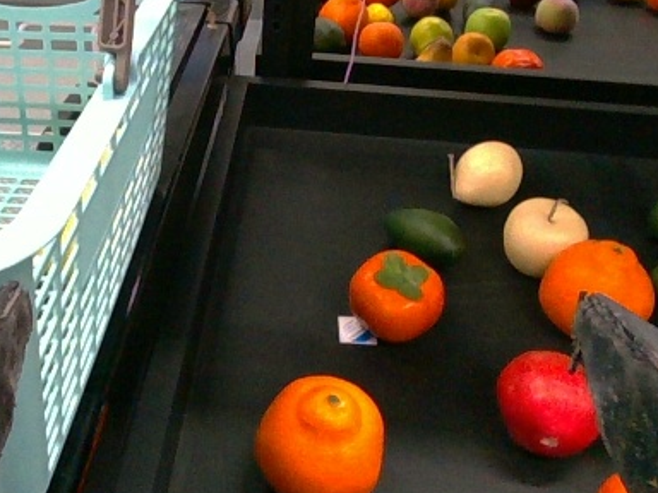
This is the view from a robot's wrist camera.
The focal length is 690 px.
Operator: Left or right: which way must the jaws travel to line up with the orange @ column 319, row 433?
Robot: right
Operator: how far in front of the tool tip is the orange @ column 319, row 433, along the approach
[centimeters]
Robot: 22.8
